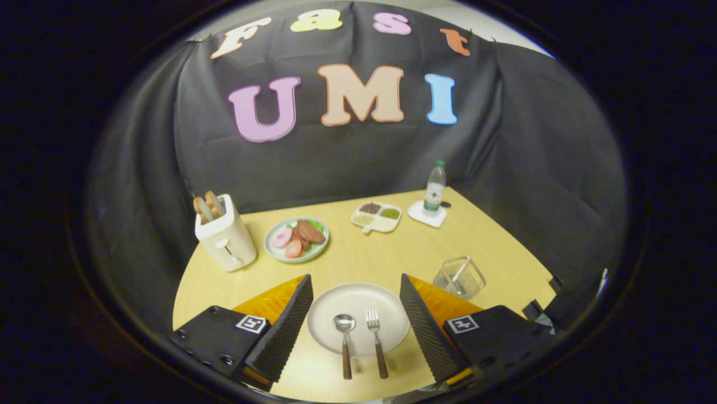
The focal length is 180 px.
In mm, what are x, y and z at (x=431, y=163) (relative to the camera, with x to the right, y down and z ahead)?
(383, -296, 946)

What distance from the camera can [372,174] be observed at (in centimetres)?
91.0

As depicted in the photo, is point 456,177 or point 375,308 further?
point 456,177

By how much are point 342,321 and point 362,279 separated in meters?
0.145

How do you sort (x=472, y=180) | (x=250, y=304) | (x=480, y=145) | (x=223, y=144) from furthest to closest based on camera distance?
(x=472, y=180)
(x=480, y=145)
(x=223, y=144)
(x=250, y=304)

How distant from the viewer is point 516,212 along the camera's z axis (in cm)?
75.1

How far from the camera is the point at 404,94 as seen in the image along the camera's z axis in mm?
721

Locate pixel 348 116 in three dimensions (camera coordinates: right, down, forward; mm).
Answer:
(-66, -473, 725)

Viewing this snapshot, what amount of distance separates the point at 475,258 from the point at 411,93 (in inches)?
34.54

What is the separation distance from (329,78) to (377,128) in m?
0.363

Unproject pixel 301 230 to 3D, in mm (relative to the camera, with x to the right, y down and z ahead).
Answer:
(-200, 80, 569)

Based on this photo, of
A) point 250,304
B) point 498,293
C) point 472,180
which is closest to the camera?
point 250,304

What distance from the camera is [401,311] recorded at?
1.046ft

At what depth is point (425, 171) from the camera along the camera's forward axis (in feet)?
3.161

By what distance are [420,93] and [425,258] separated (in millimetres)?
885

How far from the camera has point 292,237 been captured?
547 mm

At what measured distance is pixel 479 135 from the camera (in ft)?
2.908

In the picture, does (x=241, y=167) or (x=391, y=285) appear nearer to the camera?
(x=391, y=285)

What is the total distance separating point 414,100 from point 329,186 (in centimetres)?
67.5

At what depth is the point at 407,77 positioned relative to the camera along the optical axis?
67.1 centimetres

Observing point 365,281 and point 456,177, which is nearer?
point 365,281

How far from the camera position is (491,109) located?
2.484 ft

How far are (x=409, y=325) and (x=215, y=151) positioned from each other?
1066 millimetres
